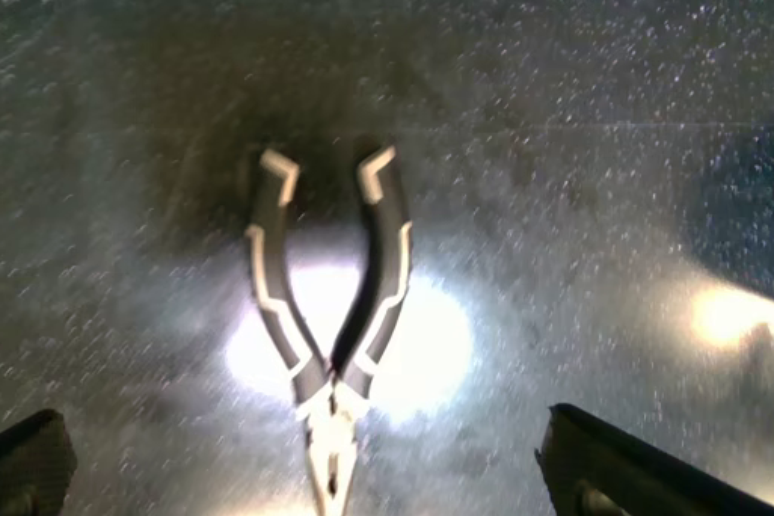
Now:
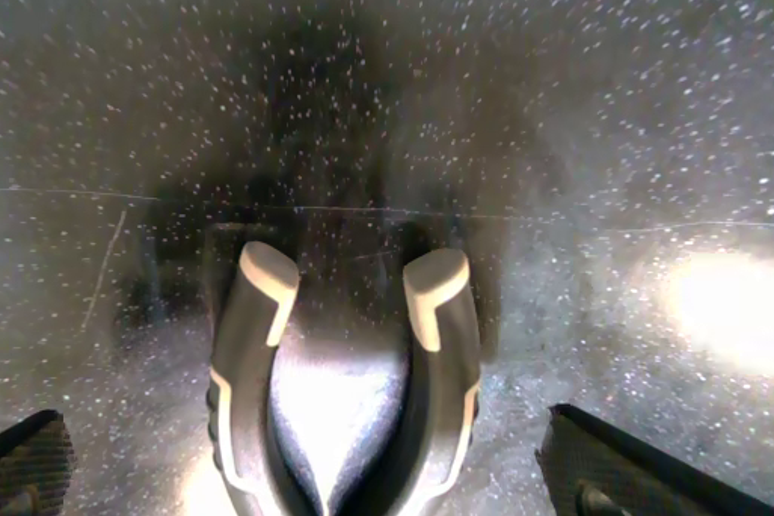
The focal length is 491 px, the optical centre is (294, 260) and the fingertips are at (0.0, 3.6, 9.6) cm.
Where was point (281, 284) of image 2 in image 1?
[285, 165]
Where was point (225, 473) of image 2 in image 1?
[260, 298]
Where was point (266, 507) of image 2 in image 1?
[286, 322]
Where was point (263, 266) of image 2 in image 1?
[275, 159]
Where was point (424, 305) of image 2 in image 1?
[368, 172]
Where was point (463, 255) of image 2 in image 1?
[391, 145]
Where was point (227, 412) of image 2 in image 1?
[260, 249]
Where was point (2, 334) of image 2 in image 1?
[117, 225]
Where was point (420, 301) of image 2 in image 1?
[365, 170]
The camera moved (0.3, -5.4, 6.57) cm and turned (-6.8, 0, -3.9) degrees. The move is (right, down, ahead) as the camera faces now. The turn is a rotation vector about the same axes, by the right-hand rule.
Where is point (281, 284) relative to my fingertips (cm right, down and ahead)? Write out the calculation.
Same point in image 1: (285, 165)
Lens distortion: small
Corrected for the turn = (285, 165) rotated by (6.8, 0, 3.9) degrees = (293, 102)
Shift in y = 102 - 284 = -182 px
Pixels from centre = 102 - 260 = -158 px
Depth = (focal length × move down - pixels from centre × move ahead) / shift = (491 × (-5.4) - (-158) × 6.57) / (-182) = (-2651.4 - (-1038.06)) / (-182) = -1613.34 / (-182) = 8.9 cm
Right of the camera = (x - centre x) × depth / focal length = (281 - 294) × 8.9 / 491 = -0.2 cm
Down from the camera = (y - centre y) × depth / focal length = (284 - 260) × 8.9 / 491 = 0.4 cm
Offset = (right, down, depth) - fingertips = (-0.2, 0.4, 8.9) - (0.0, 3.6, 9.6) = (-0.2, -3.2, -0.7) cm
If I closed now, would that point be between the fingertips? no
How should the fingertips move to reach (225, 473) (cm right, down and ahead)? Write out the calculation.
Same point in image 1: (260, 298)
Lens distortion: small
Corrected for the turn = (260, 298) rotated by (6.8, 0, 3.9) degrees = (260, 237)
Shift in y = 237 - 473 = -236 px
Pixels from centre = 237 - 260 = -23 px
Depth = (focal length × move down - pixels from centre × move ahead) / shift = (491 × (-5.4) - (-23) × 6.57) / (-236) = (-2651.4 - (-151.11)) / (-236) = -2500.29 / (-236) = 10.6 cm
Right of the camera = (x - centre x) × depth / focal length = (225 - 294) × 10.6 / 491 = -1.5 cm
Down from the camera = (y - centre y) × depth / focal length = (473 - 260) × 10.6 / 491 = 4.6 cm
Offset = (right, down, depth) - fingertips = (-1.5, 4.6, 10.6) - (0.0, 3.6, 9.6) = (-1.5, 1.0, 1.0) cm
If I closed now, would that point be between the fingertips? maybe
